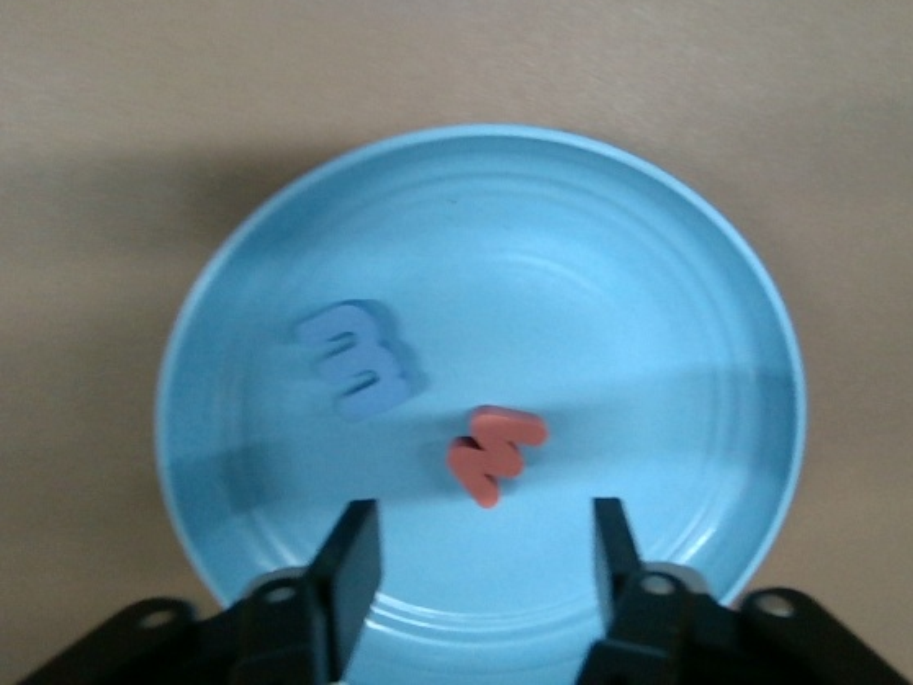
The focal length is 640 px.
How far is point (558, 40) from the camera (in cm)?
18.9
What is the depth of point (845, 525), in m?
0.24
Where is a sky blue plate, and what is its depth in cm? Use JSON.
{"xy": [535, 272], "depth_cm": 20.1}
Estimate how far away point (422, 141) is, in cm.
17.0
